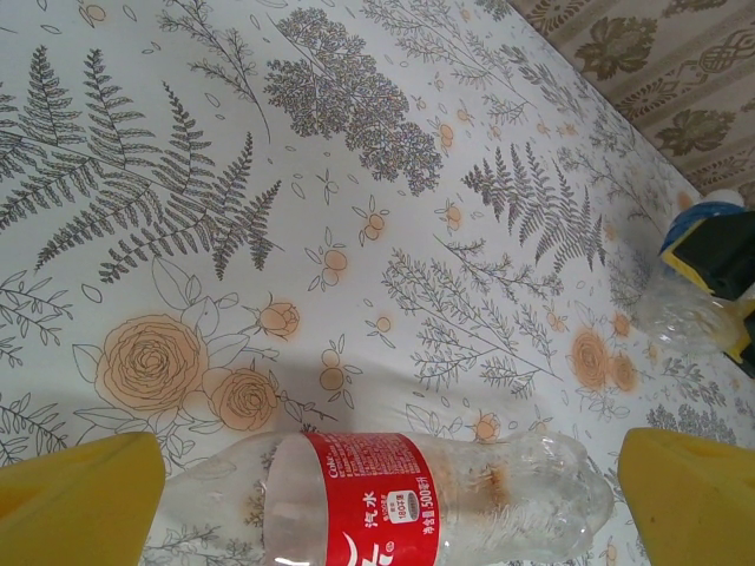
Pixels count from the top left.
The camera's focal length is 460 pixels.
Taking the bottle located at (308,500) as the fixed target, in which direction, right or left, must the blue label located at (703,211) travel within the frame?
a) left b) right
a) left
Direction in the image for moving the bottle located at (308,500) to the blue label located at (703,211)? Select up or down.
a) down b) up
b) up
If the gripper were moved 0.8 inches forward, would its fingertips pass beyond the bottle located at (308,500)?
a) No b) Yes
a) No
